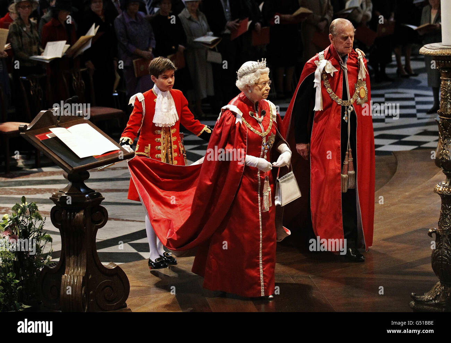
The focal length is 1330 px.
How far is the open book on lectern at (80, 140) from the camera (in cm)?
766.8
